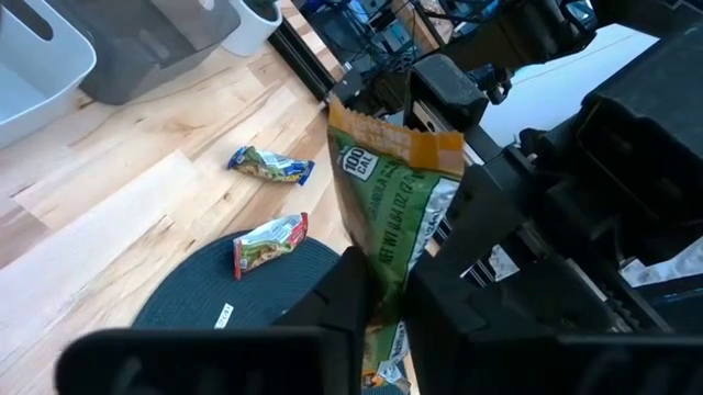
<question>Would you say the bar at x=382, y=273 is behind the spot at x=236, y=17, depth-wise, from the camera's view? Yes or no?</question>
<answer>no</answer>
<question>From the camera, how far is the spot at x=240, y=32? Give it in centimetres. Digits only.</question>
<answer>50.9</answer>
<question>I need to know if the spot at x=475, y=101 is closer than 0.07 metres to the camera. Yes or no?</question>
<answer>no</answer>
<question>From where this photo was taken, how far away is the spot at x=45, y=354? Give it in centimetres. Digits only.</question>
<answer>24.2</answer>
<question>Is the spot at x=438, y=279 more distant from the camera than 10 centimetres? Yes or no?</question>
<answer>no</answer>
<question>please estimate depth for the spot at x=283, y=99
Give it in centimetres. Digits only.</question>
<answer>58.9</answer>
